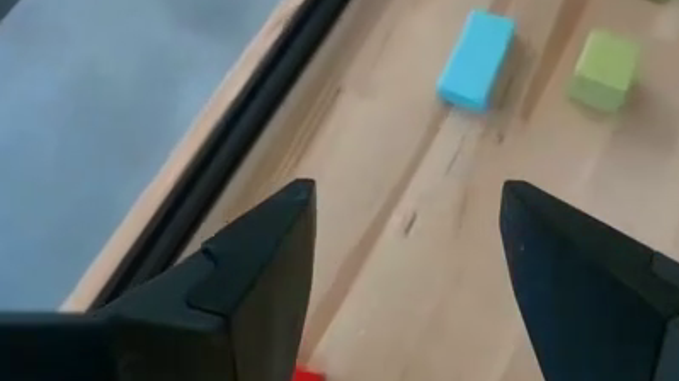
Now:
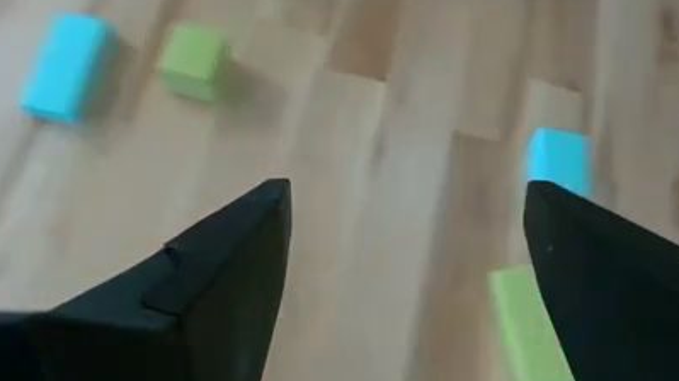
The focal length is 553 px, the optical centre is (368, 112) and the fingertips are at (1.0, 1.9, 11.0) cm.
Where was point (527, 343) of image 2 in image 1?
out of view
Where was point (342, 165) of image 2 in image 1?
out of view
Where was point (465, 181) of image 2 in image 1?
out of view
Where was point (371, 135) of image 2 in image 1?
out of view
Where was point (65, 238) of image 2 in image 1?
[463, 214]
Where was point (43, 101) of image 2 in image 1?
[459, 86]
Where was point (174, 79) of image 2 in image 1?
[585, 85]
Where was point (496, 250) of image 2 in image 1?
out of view
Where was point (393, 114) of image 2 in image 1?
out of view
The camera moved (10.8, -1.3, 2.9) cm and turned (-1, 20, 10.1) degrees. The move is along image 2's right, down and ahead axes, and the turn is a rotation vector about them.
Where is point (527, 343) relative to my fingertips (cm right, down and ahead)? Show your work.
In image 1: out of view, so can't triangulate
Depth by eye ≈ 27.8 cm
Right of the camera = (x - centre x) · depth / focal length = (527 - 368) · 27.8 / 553 = 8.0 cm
Down from the camera = (y - centre y) · depth / focal length = (343 - 112) · 27.8 / 553 = 11.6 cm
From the fingertips = (right, down, depth) - fingertips = (8.0, 11.6, 27.8) - (1.0, 1.9, 11.0) = (7.0, 9.7, 16.8) cm
Between the fingers? no
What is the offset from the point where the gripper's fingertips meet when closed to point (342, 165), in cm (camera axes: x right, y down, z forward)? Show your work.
In image 1: out of view, so can't triangulate
Depth by eye ≈ 30.7 cm
Right of the camera = (x - centre x) · depth / focal length = (342 - 368) · 30.7 / 553 = -1.4 cm
Down from the camera = (y - centre y) · depth / focal length = (165 - 112) · 30.7 / 553 = 2.9 cm
From the fingertips = (right, down, depth) - fingertips = (-1.4, 2.9, 30.7) - (1.0, 1.9, 11.0) = (-2.4, 1.0, 19.7) cm
Between the fingers? no
